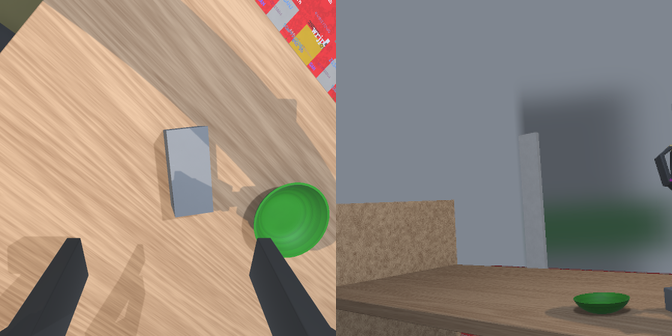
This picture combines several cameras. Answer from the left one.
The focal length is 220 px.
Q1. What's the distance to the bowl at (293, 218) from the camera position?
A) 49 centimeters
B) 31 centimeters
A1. B

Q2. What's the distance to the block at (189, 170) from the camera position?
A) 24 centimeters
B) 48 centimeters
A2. A

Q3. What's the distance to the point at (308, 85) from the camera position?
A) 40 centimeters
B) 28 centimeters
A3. B

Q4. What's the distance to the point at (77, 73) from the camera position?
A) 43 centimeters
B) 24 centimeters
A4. B

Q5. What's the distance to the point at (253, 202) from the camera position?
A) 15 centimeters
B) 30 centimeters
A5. B

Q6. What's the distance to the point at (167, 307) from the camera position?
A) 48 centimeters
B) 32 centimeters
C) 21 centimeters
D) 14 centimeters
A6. B

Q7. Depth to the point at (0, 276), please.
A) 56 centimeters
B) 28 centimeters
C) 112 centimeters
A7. B

